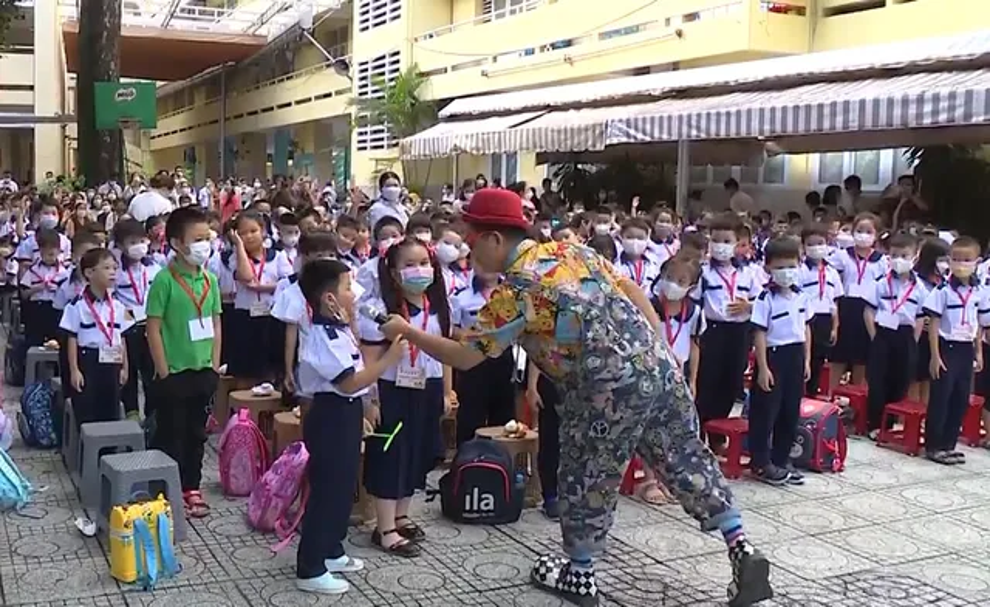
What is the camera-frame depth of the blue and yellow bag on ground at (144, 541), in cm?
461.7
